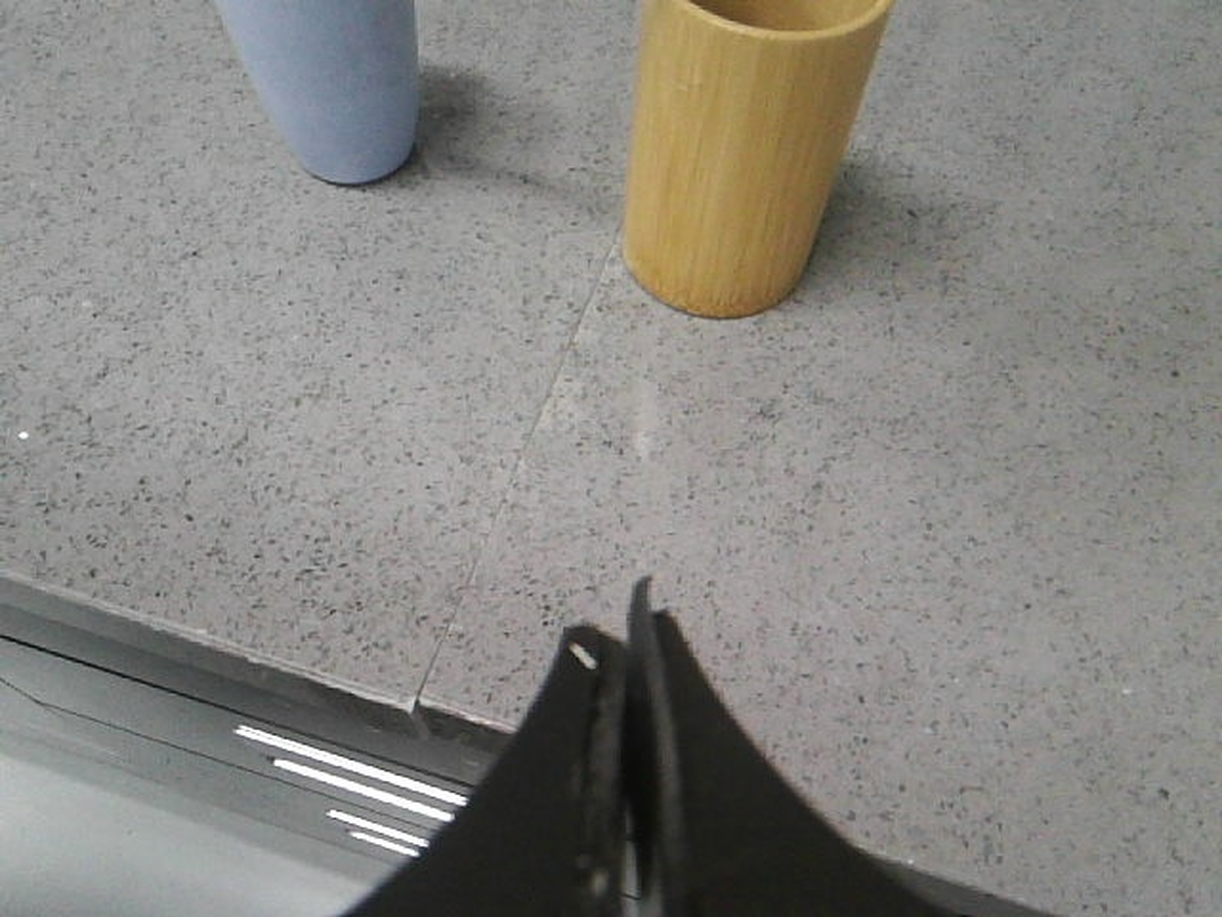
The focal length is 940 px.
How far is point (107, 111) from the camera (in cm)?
44.4
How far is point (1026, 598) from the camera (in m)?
0.326
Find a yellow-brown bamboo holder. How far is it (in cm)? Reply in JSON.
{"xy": [749, 85], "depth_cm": 29.4}
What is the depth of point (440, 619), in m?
0.315
